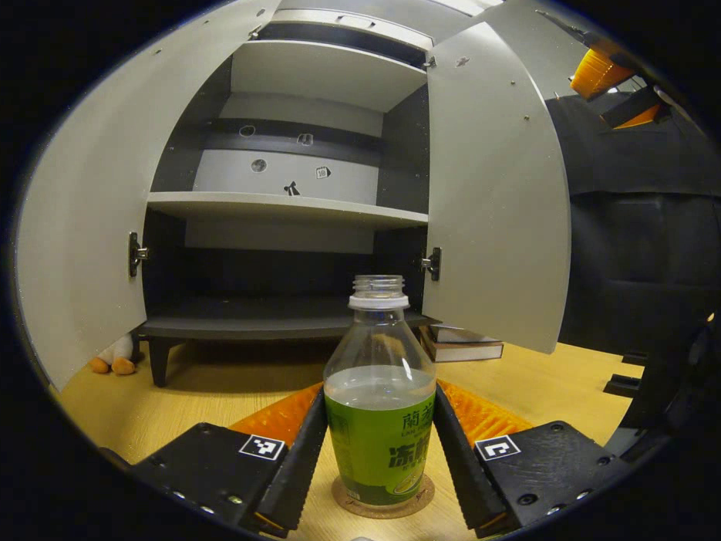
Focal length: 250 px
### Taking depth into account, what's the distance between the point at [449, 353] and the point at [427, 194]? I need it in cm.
39.7

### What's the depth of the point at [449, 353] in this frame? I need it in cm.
50.7

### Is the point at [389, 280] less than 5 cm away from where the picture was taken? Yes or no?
no

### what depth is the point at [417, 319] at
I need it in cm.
43.6

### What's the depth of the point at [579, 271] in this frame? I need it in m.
0.902

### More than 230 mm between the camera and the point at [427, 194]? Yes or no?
yes

